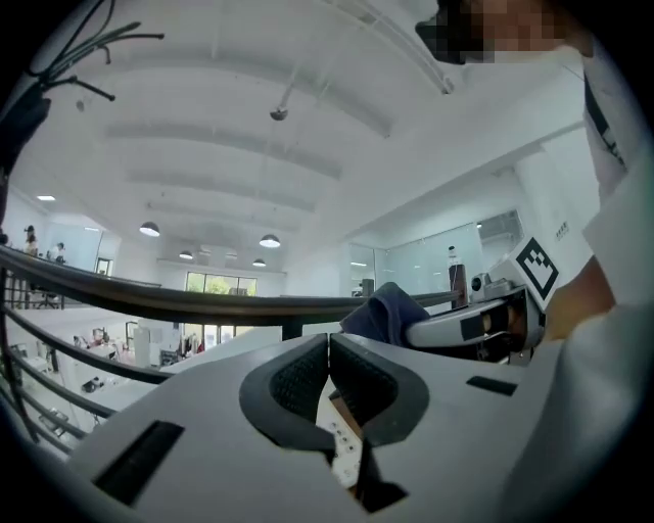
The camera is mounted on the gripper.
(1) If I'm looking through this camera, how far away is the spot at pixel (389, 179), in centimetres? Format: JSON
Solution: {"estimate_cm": 309.0}
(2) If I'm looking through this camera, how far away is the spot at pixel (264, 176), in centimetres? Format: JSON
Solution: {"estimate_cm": 387.0}
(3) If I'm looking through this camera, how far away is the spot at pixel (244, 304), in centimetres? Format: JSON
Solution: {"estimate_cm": 34.1}
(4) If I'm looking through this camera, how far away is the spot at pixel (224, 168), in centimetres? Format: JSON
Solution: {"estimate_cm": 334.5}
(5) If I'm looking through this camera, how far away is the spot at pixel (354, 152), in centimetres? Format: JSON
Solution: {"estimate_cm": 341.0}
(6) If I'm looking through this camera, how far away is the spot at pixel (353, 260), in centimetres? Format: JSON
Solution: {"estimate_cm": 519.9}
